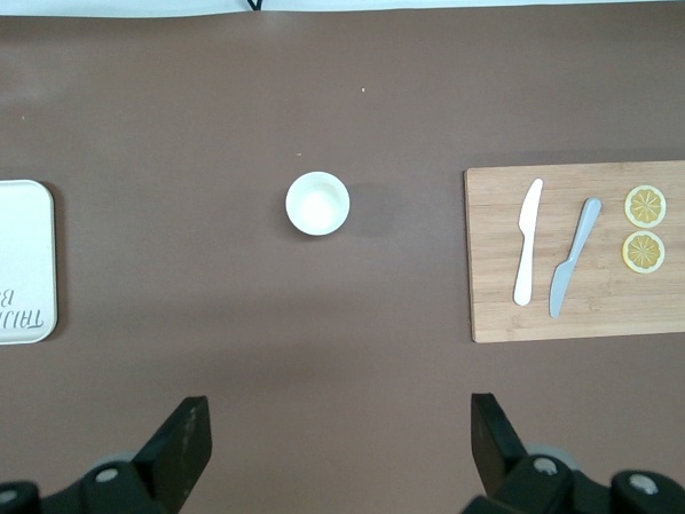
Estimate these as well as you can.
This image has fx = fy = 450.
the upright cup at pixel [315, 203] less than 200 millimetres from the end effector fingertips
no
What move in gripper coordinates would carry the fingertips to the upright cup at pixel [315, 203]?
left by 53 millimetres, up by 61 millimetres, forward by 403 millimetres
